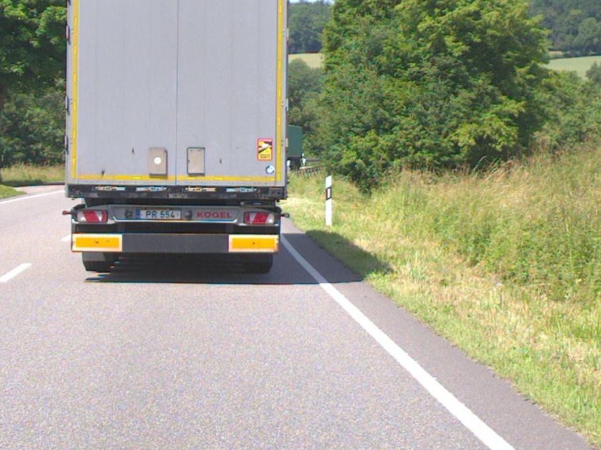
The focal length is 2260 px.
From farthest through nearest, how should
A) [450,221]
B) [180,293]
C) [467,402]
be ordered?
[450,221] > [180,293] > [467,402]

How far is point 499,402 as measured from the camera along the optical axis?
14115 mm

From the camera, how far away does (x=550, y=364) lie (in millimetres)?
15793

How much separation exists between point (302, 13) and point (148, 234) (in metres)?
3.14

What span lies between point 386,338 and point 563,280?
734 centimetres

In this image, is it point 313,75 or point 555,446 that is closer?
point 555,446

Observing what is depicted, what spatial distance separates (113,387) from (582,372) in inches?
126

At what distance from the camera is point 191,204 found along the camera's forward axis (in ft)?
93.2

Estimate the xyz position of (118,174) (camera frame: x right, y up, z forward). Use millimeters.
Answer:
(-2016, 557, 24940)

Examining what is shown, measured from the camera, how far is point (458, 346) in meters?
18.2

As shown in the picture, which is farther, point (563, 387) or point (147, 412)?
point (563, 387)

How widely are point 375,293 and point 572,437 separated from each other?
12.2 m

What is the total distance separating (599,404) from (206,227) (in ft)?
48.5

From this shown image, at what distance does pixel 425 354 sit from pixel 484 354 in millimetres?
579

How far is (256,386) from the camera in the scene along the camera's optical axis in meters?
14.8

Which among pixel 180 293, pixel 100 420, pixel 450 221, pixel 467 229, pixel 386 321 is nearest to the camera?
pixel 100 420

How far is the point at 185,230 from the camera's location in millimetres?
26420

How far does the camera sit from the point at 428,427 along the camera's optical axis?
41.9 ft

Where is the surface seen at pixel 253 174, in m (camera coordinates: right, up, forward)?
(-0.51, 0.56, 24.89)

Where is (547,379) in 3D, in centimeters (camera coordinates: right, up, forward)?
(161, -101, 1492)

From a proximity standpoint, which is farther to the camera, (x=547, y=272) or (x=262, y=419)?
(x=547, y=272)

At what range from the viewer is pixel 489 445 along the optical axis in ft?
39.2

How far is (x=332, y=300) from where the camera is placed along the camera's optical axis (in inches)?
952
